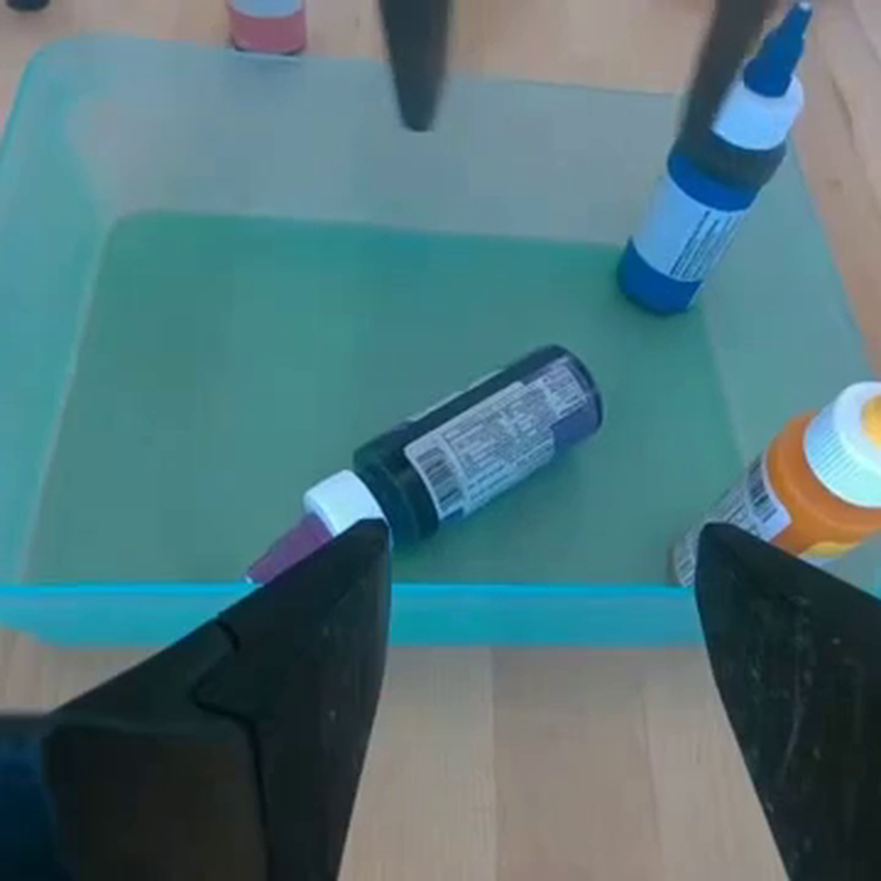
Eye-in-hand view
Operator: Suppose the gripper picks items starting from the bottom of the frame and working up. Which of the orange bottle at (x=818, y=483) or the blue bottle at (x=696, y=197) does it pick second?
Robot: the blue bottle
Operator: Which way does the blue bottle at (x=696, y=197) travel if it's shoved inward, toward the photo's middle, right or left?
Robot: left
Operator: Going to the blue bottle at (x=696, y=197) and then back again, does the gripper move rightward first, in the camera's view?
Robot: yes
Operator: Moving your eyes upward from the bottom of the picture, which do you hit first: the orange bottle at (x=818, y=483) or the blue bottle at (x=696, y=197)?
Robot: the orange bottle
